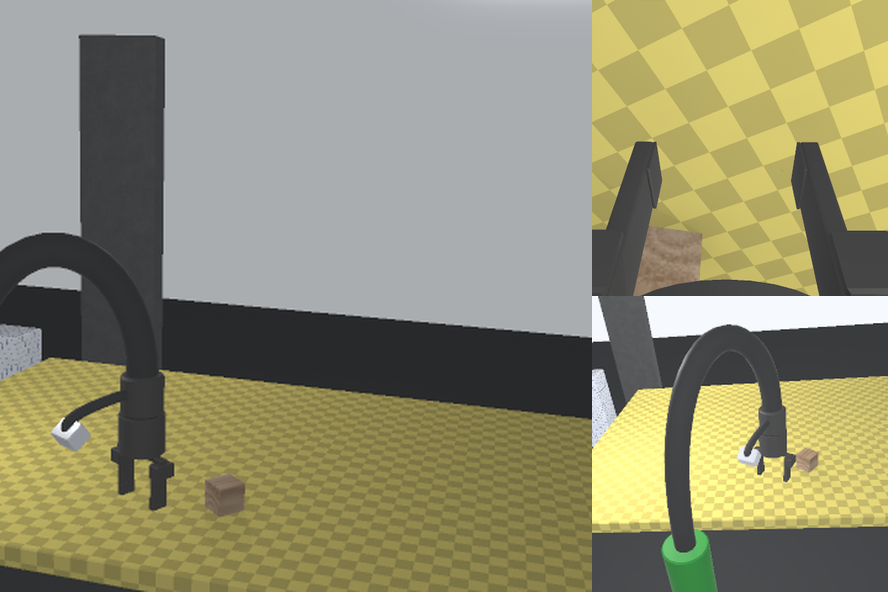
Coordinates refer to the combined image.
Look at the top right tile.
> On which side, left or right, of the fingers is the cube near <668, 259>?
With the gripper as reference, the cube near <668, 259> sits to the left.
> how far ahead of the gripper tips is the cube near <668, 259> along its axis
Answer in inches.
Ignoring sideways offset, the cube near <668, 259> is ahead of the fingertips along the approach axis by 0.6in.
